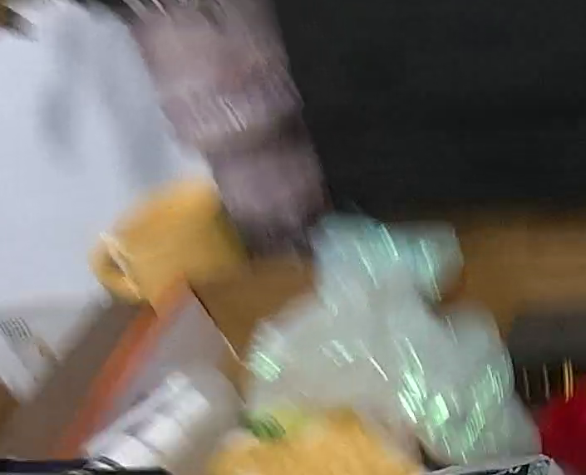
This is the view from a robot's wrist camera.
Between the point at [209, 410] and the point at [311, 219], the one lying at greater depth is the point at [311, 219].
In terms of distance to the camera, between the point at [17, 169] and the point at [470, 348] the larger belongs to the point at [17, 169].
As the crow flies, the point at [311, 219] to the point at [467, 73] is 8 in.
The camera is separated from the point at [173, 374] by 15 in.
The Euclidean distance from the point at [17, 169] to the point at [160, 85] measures 19 in.
